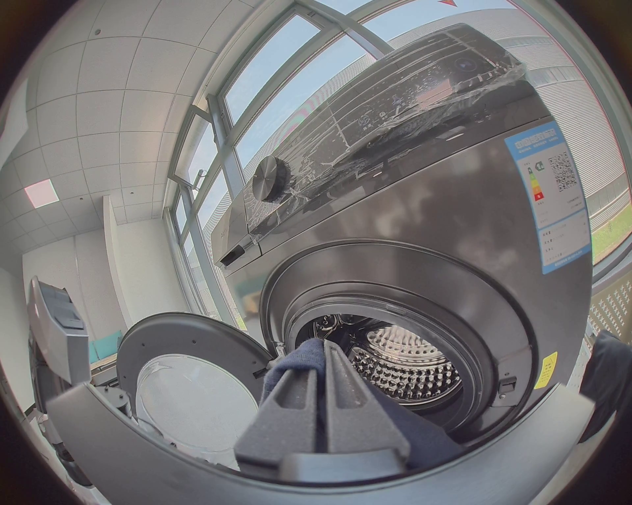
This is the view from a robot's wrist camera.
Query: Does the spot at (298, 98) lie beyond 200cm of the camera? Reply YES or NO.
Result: NO
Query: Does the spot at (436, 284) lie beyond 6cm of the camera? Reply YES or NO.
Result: YES
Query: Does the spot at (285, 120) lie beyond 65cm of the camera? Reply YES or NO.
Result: YES
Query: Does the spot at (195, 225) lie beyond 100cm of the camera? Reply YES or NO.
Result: YES
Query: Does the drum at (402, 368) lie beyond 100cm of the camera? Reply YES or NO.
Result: NO
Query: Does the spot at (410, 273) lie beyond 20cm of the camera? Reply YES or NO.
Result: NO
